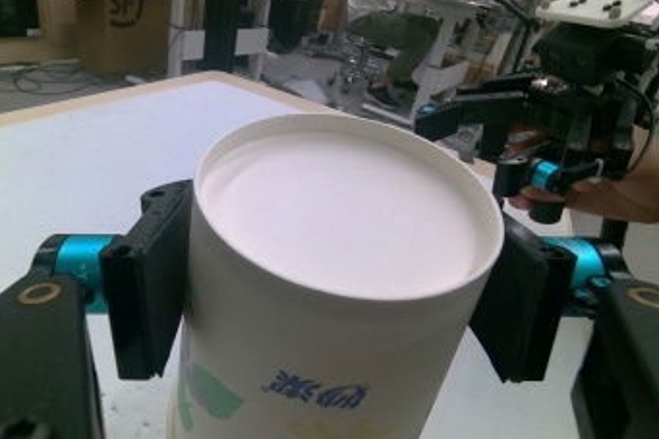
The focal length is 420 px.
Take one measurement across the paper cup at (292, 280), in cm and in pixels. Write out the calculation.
True size ~ 5.3 cm
Edge pixels: (190, 269), (476, 300)
Size in the image = sqrt((476 - 190)**2 + (300 - 269)**2) = 288 px
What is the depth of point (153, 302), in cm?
7.8
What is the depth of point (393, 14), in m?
2.77
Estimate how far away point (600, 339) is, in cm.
6.6
